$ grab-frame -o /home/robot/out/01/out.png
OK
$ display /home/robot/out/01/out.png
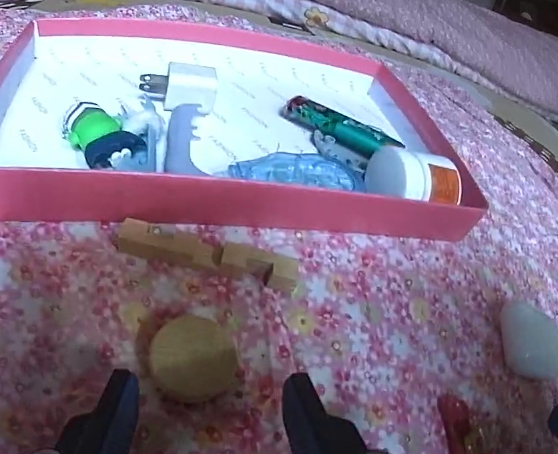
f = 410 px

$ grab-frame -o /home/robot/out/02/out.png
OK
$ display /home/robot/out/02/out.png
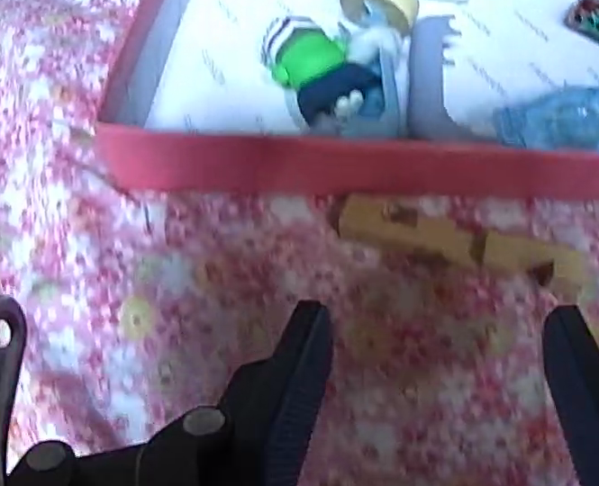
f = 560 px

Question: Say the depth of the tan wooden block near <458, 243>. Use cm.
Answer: In this image, the depth of the tan wooden block near <458, 243> is roughly 16.1 cm.

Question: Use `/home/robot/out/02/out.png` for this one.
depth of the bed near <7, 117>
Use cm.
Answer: The depth of the bed near <7, 117> is 20.4 cm.

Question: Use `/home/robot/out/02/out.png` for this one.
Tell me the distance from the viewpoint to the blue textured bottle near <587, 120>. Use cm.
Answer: Measured from the camera, the blue textured bottle near <587, 120> is 17.0 cm away.

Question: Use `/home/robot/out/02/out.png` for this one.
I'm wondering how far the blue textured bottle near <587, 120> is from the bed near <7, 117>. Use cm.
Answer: Straight-line distance, the bed near <7, 117> to the blue textured bottle near <587, 120>: 22.6 cm.

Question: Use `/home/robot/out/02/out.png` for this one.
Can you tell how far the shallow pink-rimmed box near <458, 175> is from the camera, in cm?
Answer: Relative to the camera, the shallow pink-rimmed box near <458, 175> sits at a depth of 15.8 cm.

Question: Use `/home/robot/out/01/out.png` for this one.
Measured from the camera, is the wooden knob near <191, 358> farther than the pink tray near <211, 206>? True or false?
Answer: false

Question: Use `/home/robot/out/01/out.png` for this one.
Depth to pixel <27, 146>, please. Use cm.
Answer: The camera is separated from pixel <27, 146> by 18.1 cm.

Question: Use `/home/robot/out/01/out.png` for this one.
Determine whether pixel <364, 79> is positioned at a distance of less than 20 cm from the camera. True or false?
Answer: false

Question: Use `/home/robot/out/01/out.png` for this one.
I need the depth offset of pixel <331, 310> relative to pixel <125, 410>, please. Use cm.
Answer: The front-to-back separation from pixel <125, 410> back to pixel <331, 310> is 8.3 cm.

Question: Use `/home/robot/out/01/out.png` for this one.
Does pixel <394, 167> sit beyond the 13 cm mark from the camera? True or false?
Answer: true

